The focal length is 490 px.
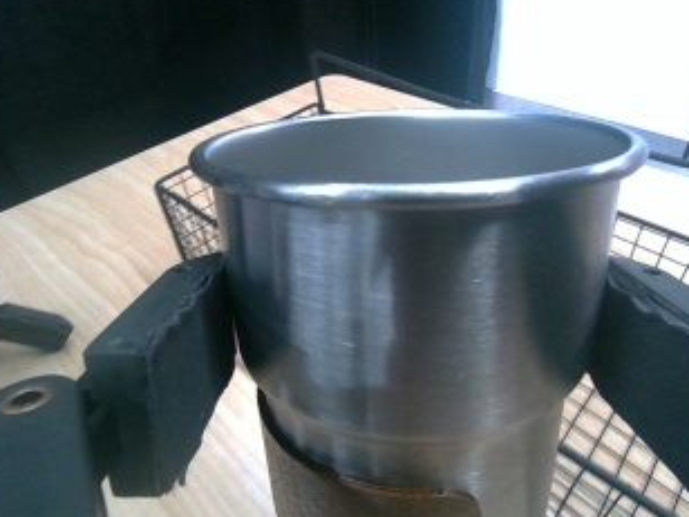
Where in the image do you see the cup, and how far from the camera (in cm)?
(410, 289), 5.9 cm

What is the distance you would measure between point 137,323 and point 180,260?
1.054 ft

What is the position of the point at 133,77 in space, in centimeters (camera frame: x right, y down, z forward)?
(-49.2, -42.3, 115.2)

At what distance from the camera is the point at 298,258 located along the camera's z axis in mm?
63

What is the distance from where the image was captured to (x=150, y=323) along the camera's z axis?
6.9 cm

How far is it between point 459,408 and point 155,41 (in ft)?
4.237

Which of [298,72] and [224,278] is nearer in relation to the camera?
[224,278]

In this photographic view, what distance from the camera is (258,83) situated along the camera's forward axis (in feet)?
4.565

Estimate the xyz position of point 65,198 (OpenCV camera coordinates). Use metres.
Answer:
(-0.260, -0.057, 0.466)

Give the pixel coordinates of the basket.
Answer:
(681,265)

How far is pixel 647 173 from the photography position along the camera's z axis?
0.407 meters

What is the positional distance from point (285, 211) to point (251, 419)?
0.757ft

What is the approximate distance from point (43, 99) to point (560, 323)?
4.047ft

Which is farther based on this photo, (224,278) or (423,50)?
(423,50)

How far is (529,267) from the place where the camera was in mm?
60

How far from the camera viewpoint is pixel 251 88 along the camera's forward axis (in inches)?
54.46

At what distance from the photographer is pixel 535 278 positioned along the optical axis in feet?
0.200

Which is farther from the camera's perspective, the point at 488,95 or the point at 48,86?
the point at 488,95

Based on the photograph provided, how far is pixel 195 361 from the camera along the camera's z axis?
0.249 feet
